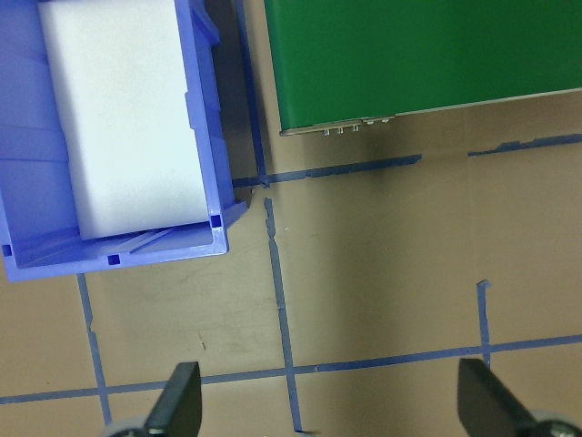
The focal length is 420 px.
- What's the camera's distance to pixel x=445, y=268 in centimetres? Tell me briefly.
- 49.5 cm or so.
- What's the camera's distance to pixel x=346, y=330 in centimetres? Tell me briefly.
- 51.1 cm or so.
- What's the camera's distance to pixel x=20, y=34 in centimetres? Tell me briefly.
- 41.6 cm or so.
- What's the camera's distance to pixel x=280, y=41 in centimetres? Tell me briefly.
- 40.7 cm or so.
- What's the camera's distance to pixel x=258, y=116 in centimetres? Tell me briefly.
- 48.2 cm or so.
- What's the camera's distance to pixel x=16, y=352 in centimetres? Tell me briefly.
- 53.6 cm or so.
